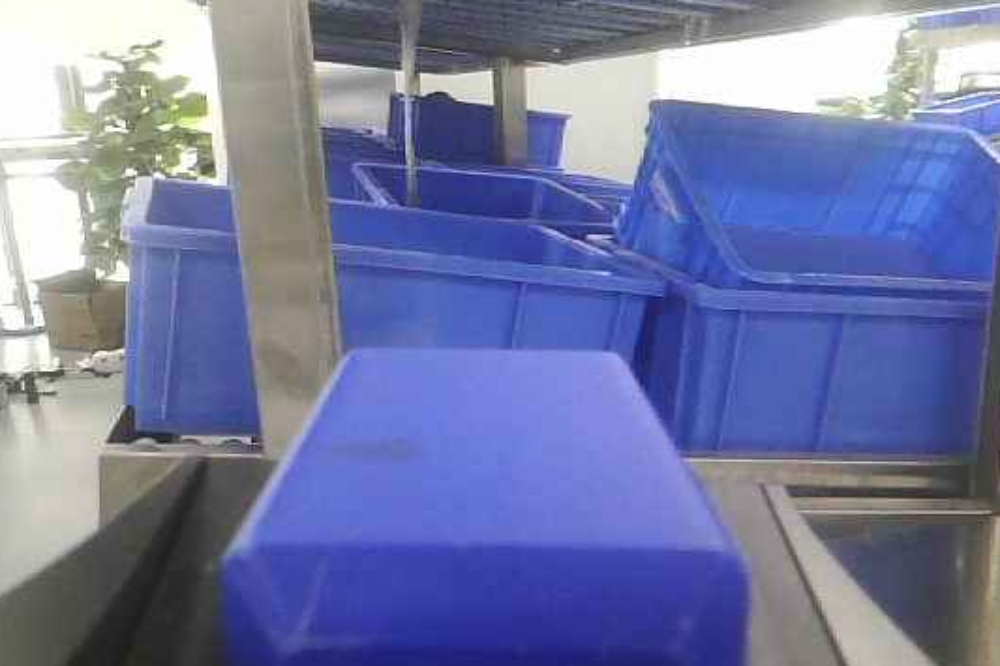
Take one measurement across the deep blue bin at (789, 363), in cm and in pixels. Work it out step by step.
True size ≈ 14.9 cm
Edge pixels: (777, 450), (800, 294)
Apparent size = √((800 − 777)² + (450 − 294)²) = 158 px
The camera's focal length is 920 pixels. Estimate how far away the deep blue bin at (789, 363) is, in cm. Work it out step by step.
Distance = focal length × true size / apparent size = 920 × 14.9 / 158 = 86.8 cm
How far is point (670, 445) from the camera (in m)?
0.09
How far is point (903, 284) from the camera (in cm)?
83.8
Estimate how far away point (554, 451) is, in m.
0.09
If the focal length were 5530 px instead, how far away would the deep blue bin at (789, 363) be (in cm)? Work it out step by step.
Distance = focal length × true size / apparent size = 5530 × 14.9 / 158 = 521.5 cm
